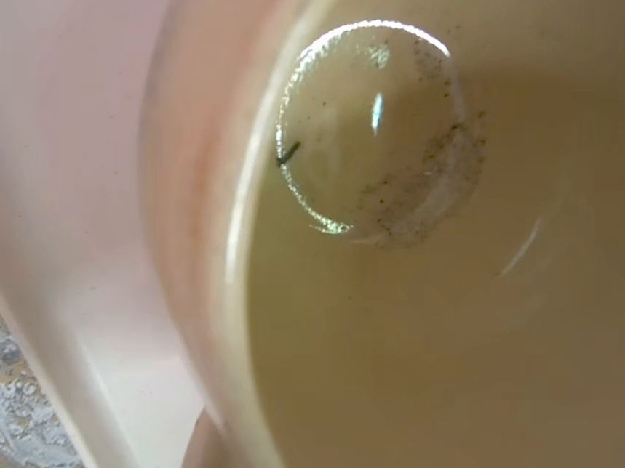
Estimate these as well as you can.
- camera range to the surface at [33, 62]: 10.9cm
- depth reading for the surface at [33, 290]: 12.1cm
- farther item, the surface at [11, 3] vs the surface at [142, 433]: the surface at [142, 433]
